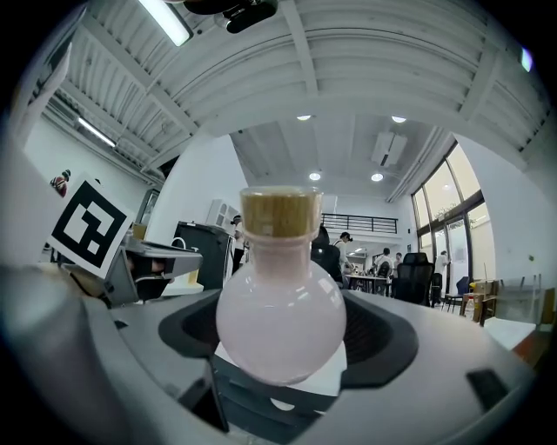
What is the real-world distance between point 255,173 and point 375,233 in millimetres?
7368

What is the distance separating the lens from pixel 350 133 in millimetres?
4156

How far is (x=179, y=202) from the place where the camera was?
4.346 feet

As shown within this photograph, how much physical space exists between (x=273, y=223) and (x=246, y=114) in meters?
1.893

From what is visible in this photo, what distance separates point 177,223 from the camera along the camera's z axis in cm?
132.2

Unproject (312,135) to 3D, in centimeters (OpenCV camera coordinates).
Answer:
(137.3, -376.9, 472.8)

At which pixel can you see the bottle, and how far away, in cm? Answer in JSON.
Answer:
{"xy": [281, 323], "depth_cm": 5.0}

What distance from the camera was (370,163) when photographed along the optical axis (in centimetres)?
508.0

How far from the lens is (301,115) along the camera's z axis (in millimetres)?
1186

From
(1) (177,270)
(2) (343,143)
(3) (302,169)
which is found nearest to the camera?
(1) (177,270)

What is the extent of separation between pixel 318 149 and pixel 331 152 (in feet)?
1.989

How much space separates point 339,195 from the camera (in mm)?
6386

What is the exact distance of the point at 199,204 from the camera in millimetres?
2426

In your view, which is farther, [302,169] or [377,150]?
[302,169]

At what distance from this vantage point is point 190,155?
137.6cm

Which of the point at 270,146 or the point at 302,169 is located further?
the point at 302,169

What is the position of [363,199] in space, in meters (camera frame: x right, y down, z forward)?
(4.298, -1.367, 6.036)

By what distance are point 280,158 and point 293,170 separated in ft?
3.414
